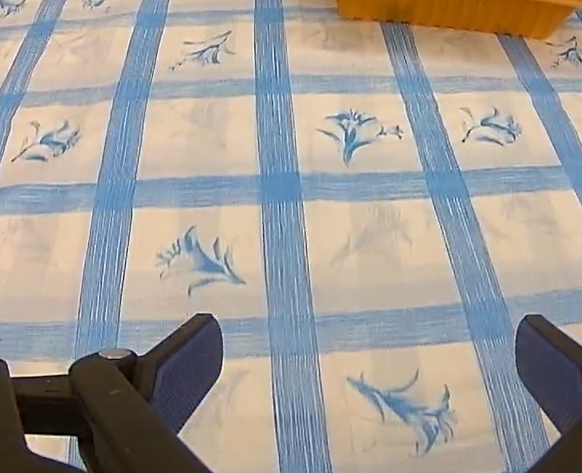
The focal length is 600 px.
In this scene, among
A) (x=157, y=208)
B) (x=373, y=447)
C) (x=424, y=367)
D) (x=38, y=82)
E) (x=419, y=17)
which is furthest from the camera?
(x=419, y=17)

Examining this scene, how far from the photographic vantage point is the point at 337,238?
0.39 metres

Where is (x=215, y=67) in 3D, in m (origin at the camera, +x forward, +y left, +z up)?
(0.499, 0.067, 0.144)

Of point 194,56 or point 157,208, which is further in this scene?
point 194,56

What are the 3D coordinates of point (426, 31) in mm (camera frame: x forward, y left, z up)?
(540, -127, 196)

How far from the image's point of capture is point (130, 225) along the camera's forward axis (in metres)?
0.40

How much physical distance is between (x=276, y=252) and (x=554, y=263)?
0.620 feet

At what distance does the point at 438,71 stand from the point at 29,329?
391mm

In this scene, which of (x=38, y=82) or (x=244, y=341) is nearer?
(x=244, y=341)

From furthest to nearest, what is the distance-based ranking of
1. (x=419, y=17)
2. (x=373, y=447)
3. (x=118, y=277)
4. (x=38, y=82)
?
(x=419, y=17)
(x=38, y=82)
(x=118, y=277)
(x=373, y=447)

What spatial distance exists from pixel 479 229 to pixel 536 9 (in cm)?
25.2

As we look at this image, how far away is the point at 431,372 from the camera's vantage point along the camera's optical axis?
0.34 metres

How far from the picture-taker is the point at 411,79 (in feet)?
1.62

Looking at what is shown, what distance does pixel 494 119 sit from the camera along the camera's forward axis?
18.35 inches

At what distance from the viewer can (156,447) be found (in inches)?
2.90

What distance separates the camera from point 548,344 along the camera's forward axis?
0.12 metres

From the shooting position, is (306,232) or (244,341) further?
(306,232)

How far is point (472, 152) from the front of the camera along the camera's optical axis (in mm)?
443

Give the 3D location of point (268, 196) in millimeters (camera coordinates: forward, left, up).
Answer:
(414, 16, 27)

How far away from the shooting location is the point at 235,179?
42.3 cm

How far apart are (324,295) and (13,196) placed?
0.24 metres

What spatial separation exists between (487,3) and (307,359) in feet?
1.22
